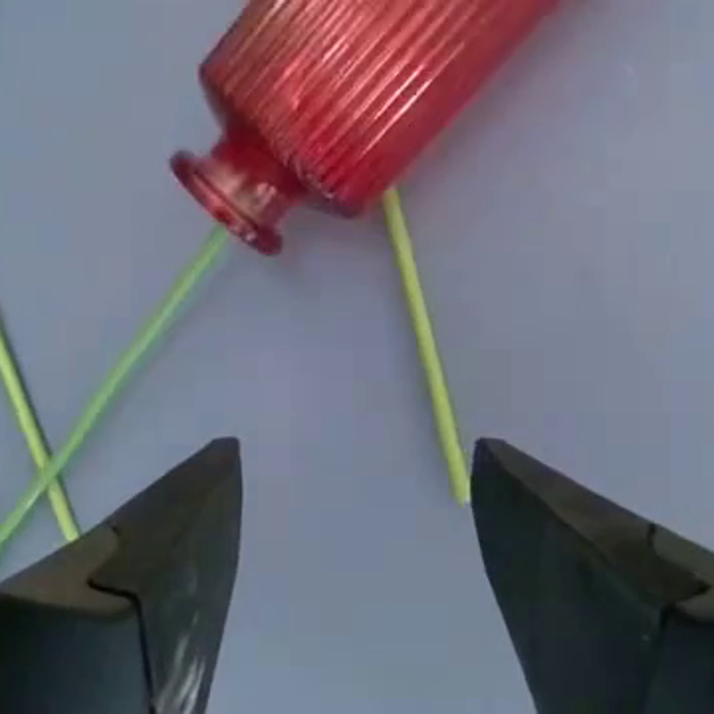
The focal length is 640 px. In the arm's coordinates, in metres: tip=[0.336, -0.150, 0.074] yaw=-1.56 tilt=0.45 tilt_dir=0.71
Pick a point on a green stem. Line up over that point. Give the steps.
Green stem: at (441, 403)
Spot straight below the gripper: (414, 421)
Error right in the image ≈ 0.007 m
Error up in the image ≈ 0.006 m
Image right, in the arm's axes = (cos(yaw), sin(yaw)) = (cos(-1.56), sin(-1.56)) = (0.011, -1.000)
Image up, in the arm's axes = (-sin(yaw), cos(yaw)) = (1.000, 0.011)
Move = error right * image right + error up * image up = 0.007 * (0.011, -1.000) + 0.006 * (1.000, 0.011) = (0.006, -0.007) m
New position = tip + move = (0.336, -0.150) + (0.006, -0.007) = (0.342, -0.157) m
Length of the move = sqrt(0.006^2 + (-0.007)^2) = 0.009 m
Lined up already (within 0.02 m)? 0.009 < 0.02, so yes
